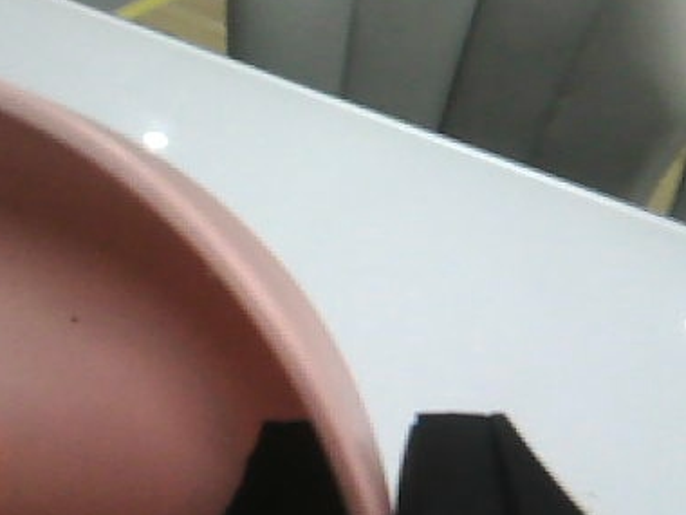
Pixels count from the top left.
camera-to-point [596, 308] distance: 0.557 m
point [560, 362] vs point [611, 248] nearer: point [560, 362]
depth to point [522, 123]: 0.939 m
